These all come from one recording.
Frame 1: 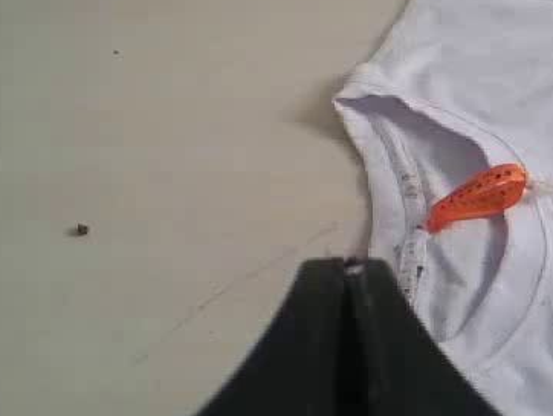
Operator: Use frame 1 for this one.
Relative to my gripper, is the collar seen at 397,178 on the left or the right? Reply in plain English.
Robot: To grasp the collar seen at 397,178, the jaws have to slide right.
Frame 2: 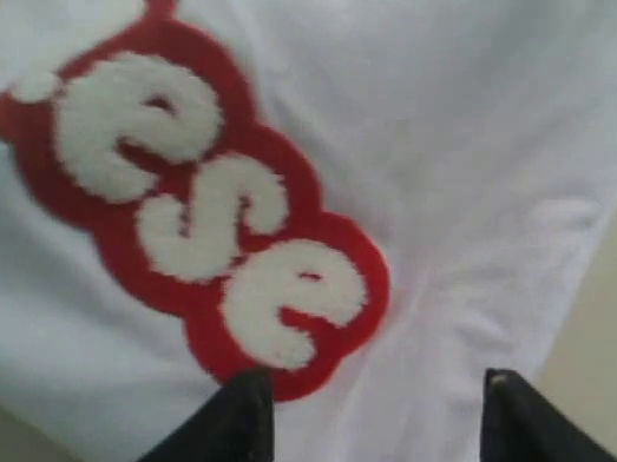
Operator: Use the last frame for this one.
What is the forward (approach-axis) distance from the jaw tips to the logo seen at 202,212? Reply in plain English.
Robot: Depth-wise, along the approach, the logo seen at 202,212 lies in front of the fingers by 0.072 meters.
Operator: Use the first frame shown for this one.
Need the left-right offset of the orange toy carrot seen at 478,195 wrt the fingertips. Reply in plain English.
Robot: The off-center distance of the orange toy carrot seen at 478,195 from the gripper centerline is 0.061 meters right.
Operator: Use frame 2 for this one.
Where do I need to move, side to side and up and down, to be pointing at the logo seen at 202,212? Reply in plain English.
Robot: Lining up the fingers on the logo seen at 202,212 means moving them 0.055 meters left and 0.022 meters up.
